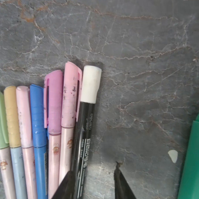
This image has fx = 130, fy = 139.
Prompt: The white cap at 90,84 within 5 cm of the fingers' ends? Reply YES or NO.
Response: NO

